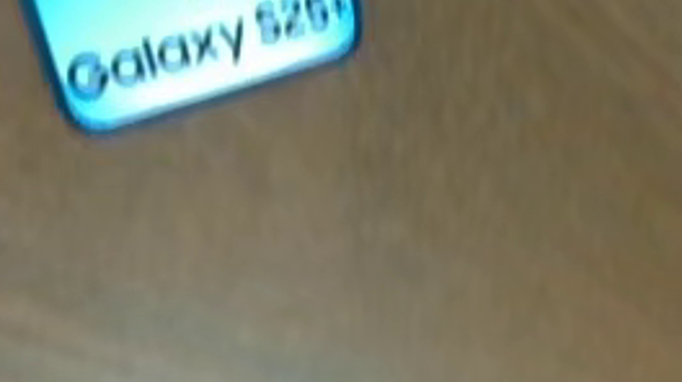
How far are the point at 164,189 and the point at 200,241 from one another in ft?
0.055

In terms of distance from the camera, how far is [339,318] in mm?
238

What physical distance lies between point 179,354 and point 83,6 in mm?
91

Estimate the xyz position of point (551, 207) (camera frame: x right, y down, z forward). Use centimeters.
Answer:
(6.7, 0.6, 26.7)

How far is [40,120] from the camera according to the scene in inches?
7.50

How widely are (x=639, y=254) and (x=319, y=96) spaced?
0.137 metres

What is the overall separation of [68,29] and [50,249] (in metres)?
0.052

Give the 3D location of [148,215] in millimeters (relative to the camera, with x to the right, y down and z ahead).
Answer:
(-47, 6, 206)

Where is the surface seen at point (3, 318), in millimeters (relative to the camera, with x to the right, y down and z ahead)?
(-79, 30, 194)

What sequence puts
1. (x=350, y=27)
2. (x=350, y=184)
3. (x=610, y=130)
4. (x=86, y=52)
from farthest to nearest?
(x=610, y=130), (x=350, y=184), (x=350, y=27), (x=86, y=52)

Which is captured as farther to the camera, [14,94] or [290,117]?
[290,117]

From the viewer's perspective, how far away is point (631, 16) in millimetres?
268

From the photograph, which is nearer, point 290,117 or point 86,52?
point 86,52

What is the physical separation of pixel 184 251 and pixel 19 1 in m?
0.071

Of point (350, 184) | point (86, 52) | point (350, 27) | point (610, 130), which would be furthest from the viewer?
point (610, 130)

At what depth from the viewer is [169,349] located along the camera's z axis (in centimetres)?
21.5

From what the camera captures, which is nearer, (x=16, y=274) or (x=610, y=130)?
(x=16, y=274)

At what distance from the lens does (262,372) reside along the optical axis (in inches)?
9.03

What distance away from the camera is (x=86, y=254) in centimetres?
20.1

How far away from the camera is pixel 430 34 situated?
23.4 cm

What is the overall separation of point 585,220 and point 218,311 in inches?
5.01

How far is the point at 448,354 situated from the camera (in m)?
0.259

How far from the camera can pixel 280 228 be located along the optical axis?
22.4cm
